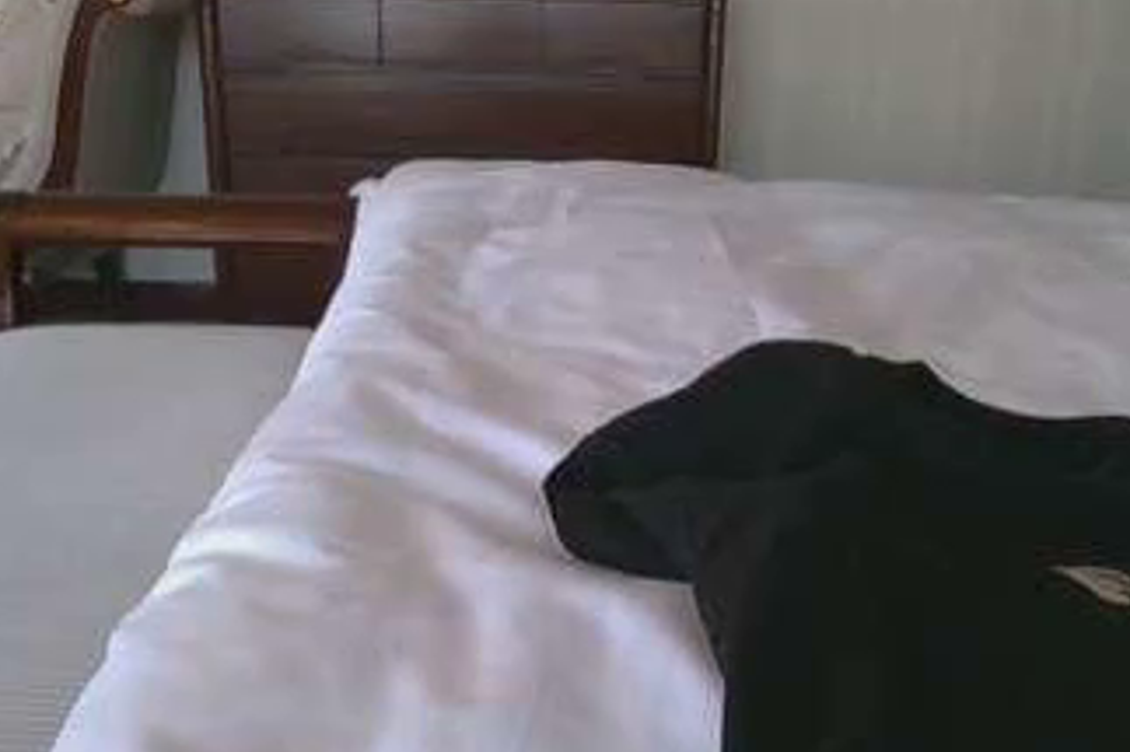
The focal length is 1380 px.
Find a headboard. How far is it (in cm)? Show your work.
Location: (344, 68)
Edges: (204, 76), (718, 76)
Span in the image = 718 − 204 = 514 px
True span ≈ 113.1 cm
Distance from the camera = focal length × true span ÷ span in the image = 1380 × 113.1 ÷ 514 = 303.7 cm
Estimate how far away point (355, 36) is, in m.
2.993
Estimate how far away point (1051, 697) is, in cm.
41.7
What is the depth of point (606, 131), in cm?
308.1
